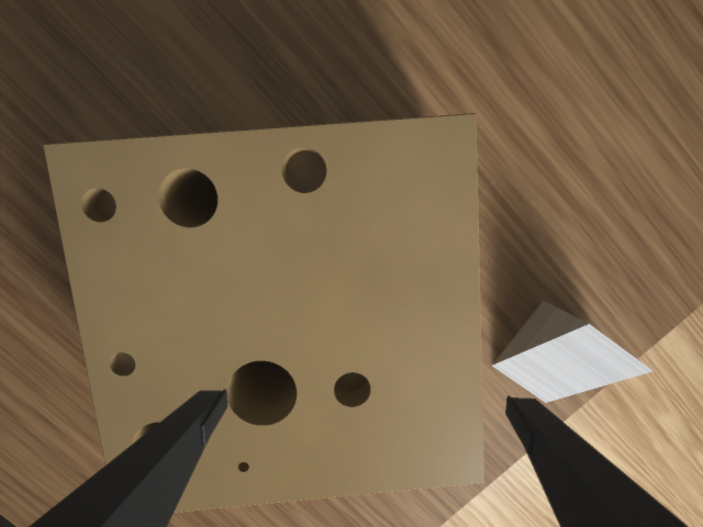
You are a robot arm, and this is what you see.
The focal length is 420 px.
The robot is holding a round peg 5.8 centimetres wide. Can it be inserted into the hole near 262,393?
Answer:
no
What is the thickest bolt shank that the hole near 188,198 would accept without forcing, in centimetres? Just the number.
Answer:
2.2
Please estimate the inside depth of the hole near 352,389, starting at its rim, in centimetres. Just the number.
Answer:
1.5
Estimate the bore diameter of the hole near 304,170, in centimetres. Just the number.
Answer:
1.7
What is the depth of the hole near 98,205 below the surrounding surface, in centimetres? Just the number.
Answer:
1.0
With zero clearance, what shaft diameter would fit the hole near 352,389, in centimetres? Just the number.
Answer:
1.6
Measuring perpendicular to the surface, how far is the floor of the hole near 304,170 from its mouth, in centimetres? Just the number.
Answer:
1.1
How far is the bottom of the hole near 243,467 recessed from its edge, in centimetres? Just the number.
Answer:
0.4
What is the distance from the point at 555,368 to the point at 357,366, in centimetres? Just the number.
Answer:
12.2
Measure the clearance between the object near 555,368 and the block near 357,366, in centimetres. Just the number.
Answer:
2.8
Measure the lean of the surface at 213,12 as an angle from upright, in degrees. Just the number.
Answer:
90
